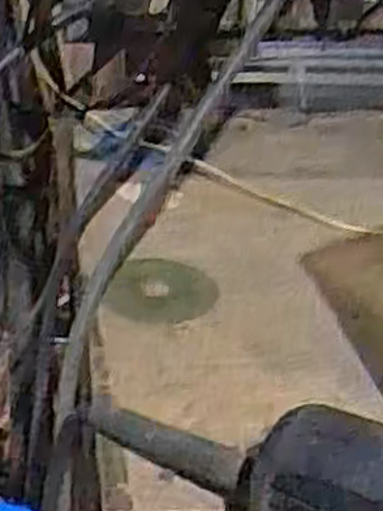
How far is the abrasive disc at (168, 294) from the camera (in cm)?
55.5
